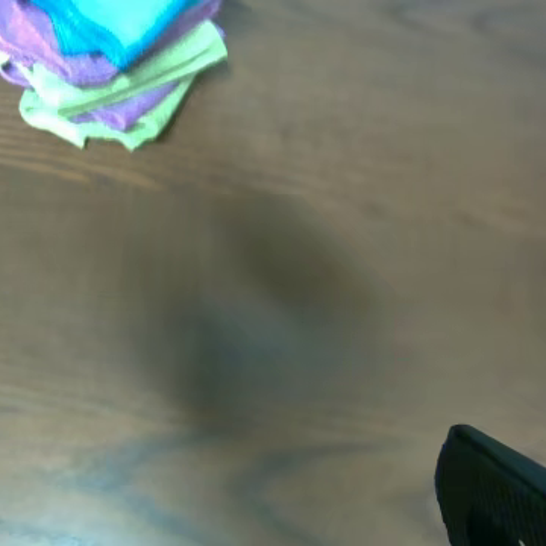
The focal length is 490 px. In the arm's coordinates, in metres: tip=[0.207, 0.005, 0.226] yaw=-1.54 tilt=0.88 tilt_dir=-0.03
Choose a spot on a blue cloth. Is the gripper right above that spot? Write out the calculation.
Blue cloth: at (109, 28)
Spot straight below the gripper: (173, 480)
Offset right in the image ≈ -0.054 m
Offset up in the image ≈ 0.261 m
Image right, in the arm's axes = (cos(yaw), sin(yaw)) = (cos(-1.54), sin(-1.54)) = (0.031, -1.000)
Image up, in the arm's axes = (-sin(yaw), cos(yaw)) = (1.000, 0.031)
Move = offset right · image right + offset up · image up = -0.054 · (0.031, -1.000) + 0.261 · (1.000, 0.031) = (0.259, 0.062) m
Target = tip + move = (0.207, 0.005) + (0.259, 0.062) = (0.466, 0.067) m
Distance to move = √(0.259² + 0.062²) = 0.266 m
Lined up (within 0.02 m)? 0.266 ≥ 0.02, so no
